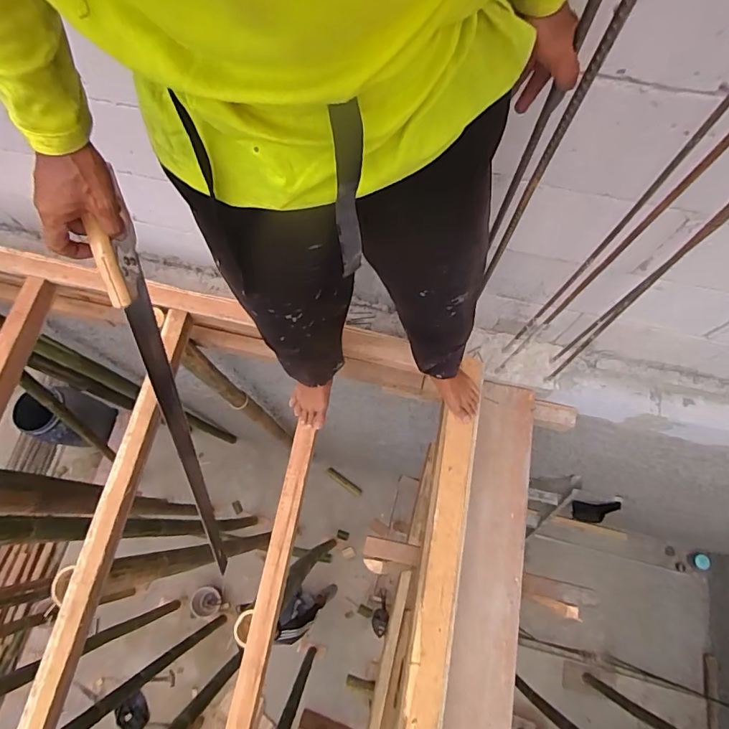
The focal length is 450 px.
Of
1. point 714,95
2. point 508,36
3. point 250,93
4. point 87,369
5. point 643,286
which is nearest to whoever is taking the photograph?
point 250,93

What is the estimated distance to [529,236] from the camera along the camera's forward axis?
0.97 meters

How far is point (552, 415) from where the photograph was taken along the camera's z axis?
1451 millimetres

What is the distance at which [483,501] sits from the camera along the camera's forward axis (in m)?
1.28

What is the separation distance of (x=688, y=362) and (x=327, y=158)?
1.33 m

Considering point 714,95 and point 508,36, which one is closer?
point 508,36

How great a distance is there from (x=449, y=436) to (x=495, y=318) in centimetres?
39.0

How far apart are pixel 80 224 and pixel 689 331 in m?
1.32

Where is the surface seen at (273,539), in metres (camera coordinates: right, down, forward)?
(-0.211, 0.404, 1.041)

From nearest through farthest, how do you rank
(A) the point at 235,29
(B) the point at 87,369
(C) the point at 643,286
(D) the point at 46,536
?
(A) the point at 235,29 → (C) the point at 643,286 → (D) the point at 46,536 → (B) the point at 87,369

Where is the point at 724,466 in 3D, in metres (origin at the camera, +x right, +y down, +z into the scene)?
(1.329, 0.378, 1.670)

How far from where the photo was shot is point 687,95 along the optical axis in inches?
23.73

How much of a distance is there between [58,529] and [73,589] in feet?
1.98

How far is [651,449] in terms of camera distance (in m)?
1.69

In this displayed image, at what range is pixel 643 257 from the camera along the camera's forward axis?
92.7 cm

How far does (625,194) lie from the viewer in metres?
0.79

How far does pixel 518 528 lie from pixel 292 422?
1.53m

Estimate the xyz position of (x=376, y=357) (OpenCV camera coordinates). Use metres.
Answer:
(0.031, -0.018, 1.201)

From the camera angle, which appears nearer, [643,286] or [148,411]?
[643,286]

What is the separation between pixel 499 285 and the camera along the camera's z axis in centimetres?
114.5

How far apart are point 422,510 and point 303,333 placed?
2040 millimetres

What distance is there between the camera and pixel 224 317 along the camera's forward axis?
4.045ft
